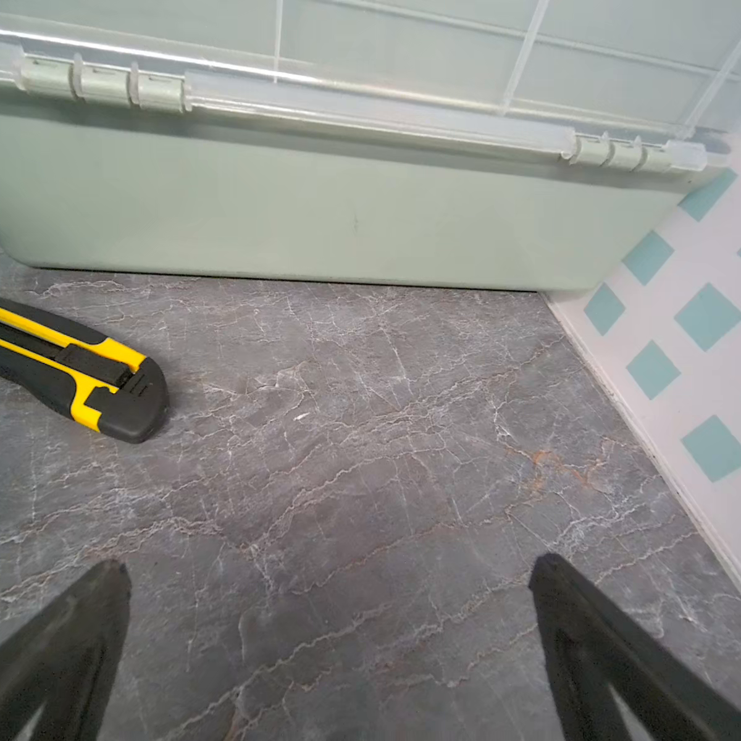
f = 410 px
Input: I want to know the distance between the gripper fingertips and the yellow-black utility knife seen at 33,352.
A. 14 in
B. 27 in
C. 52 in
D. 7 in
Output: D
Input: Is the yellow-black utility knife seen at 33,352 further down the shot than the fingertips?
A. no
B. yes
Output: A
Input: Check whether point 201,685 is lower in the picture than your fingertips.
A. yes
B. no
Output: A
